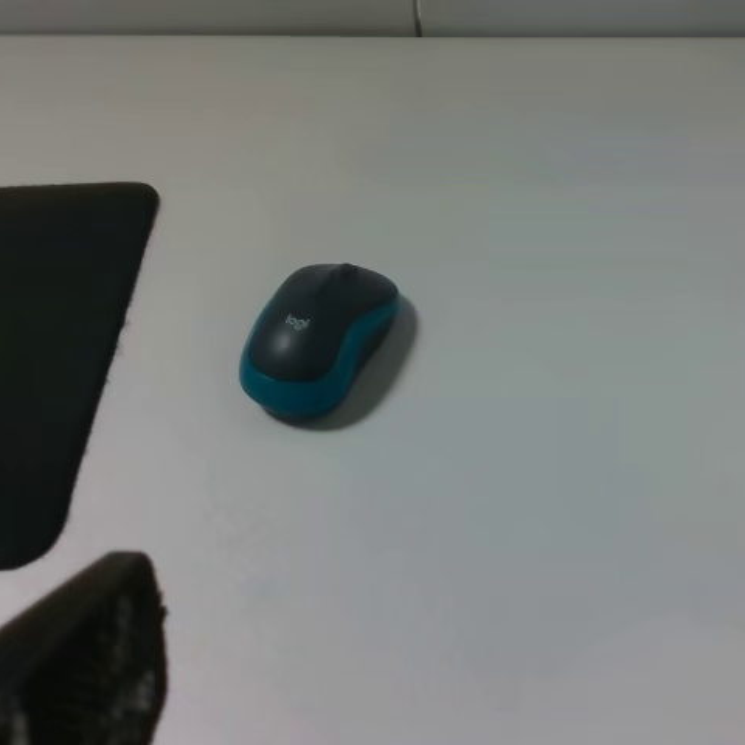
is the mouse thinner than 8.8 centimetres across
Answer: yep
